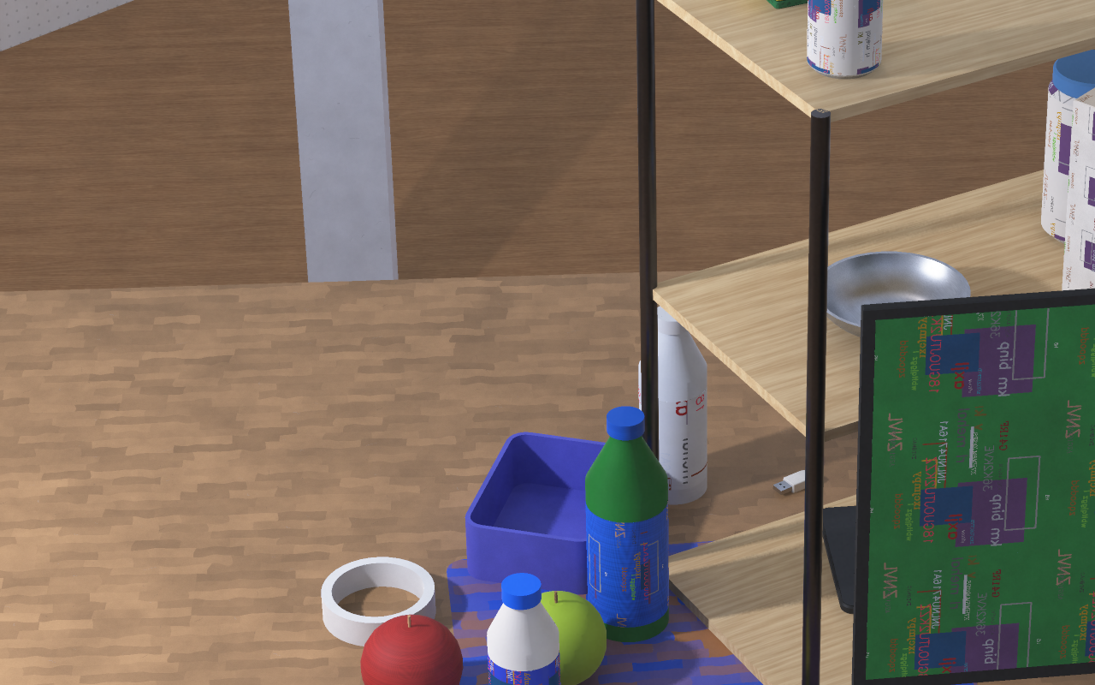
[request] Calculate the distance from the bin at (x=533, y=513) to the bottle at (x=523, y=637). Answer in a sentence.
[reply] My estimate is 0.35 m.
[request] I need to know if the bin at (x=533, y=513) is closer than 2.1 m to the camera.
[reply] Nope.
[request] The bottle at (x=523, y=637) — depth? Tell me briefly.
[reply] Maybe 2.61 m.
